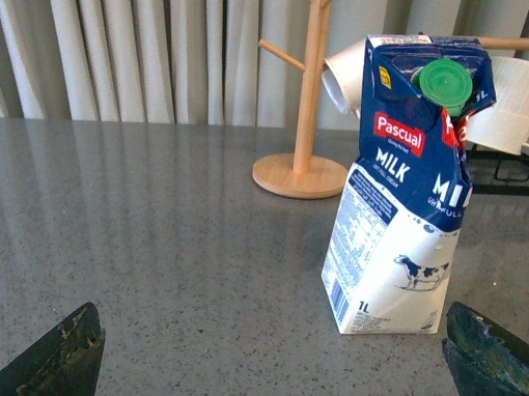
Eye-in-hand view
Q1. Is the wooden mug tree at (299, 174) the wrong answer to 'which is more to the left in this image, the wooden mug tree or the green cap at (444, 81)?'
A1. No.

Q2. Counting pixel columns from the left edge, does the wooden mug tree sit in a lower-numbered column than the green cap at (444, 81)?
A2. Yes.

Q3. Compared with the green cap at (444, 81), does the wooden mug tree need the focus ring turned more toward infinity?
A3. Yes.

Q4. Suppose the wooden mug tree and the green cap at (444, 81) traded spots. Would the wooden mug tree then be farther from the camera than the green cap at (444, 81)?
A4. No.

